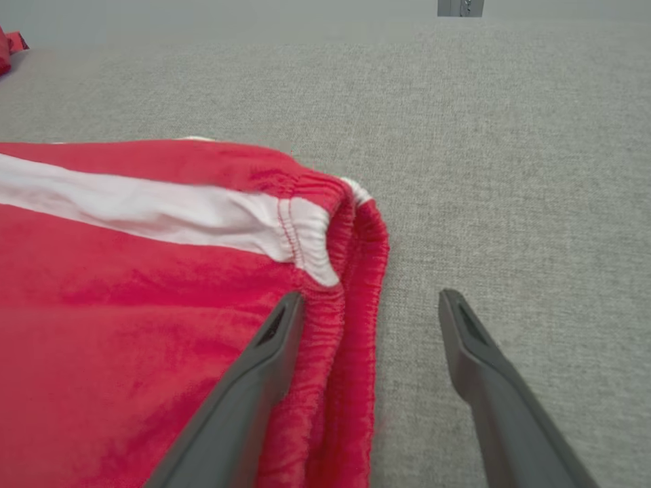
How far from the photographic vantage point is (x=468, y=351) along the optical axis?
3.06 inches

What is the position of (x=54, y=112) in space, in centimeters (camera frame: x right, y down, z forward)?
(-19.4, -9.4, 25.6)

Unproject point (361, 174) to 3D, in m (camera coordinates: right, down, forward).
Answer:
(0.017, -0.032, 0.155)

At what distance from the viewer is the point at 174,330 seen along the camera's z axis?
0.111m

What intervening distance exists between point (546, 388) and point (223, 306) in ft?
0.346

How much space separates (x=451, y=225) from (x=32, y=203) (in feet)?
0.603

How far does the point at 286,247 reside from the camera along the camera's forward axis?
108 millimetres

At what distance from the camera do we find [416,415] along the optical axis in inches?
3.89

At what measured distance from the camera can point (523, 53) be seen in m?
0.193

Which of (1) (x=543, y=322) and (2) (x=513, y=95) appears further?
(2) (x=513, y=95)

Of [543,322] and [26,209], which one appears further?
[26,209]

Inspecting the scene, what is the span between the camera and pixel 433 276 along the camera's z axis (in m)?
0.120

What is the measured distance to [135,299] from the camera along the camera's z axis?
0.125 m

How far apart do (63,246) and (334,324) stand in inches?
4.58

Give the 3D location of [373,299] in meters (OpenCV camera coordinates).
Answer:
(0.016, 0.019, 0.114)

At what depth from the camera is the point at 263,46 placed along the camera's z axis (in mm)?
256

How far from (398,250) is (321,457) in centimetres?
7.3

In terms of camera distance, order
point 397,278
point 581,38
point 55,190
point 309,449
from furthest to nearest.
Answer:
point 581,38, point 55,190, point 397,278, point 309,449

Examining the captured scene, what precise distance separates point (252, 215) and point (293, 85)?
0.445ft

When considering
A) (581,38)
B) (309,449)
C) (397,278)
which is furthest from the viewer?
(581,38)

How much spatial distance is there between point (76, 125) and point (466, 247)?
26.2cm

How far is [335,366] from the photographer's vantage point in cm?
10.4

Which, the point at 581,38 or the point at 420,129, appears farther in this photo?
the point at 581,38
